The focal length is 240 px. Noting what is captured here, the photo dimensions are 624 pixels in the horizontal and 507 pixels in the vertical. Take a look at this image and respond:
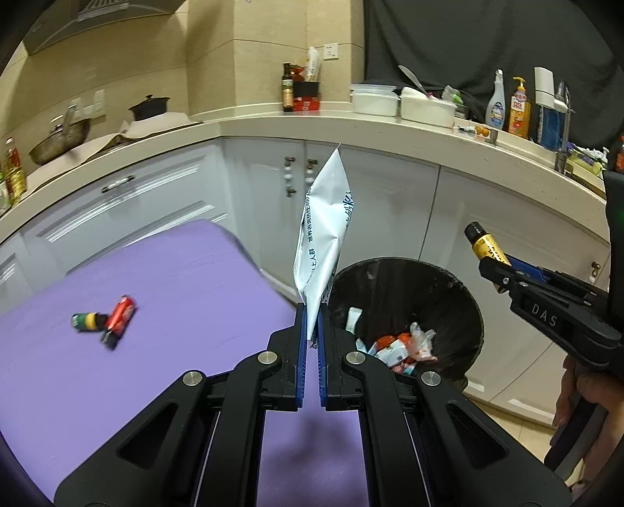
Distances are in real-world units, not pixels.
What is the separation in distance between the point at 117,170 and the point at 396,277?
819 millimetres

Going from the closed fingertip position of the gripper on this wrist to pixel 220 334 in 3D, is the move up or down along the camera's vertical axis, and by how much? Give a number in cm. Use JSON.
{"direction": "down", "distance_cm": 5.1}

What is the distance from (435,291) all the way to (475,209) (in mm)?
182

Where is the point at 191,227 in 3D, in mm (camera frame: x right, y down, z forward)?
(-237, -49, 424)

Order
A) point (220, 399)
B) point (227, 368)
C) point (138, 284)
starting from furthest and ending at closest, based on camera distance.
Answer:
point (138, 284)
point (227, 368)
point (220, 399)

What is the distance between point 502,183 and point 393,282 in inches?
11.25

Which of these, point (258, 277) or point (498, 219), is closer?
point (258, 277)

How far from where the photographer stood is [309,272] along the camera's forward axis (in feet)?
0.43

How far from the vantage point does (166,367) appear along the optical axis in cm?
18.8

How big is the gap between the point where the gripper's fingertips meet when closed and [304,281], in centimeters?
1.9

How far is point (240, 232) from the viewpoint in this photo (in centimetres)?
100.6

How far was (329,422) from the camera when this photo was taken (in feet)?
0.52

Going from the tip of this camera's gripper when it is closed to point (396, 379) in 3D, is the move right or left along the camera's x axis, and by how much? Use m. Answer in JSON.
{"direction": "right", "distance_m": 0.029}

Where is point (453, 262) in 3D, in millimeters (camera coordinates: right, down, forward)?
(307, 22, 466)

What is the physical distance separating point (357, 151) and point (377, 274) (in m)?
0.27

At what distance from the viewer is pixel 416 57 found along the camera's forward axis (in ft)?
2.32

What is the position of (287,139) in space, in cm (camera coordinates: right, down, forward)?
(-7.2, -30.6, 60.1)

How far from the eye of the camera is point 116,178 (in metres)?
0.52

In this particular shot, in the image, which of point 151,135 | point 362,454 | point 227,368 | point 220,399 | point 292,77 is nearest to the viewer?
point 220,399

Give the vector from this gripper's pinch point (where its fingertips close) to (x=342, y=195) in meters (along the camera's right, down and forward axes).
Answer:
(0.018, -0.070, 0.017)

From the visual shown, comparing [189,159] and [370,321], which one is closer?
[370,321]

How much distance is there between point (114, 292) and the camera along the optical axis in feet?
0.88

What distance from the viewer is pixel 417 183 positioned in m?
0.45

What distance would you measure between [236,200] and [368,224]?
572 millimetres

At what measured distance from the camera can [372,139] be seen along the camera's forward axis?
0.43m

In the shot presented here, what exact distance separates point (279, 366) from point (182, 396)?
0.114ft

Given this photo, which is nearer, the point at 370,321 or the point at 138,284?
the point at 138,284
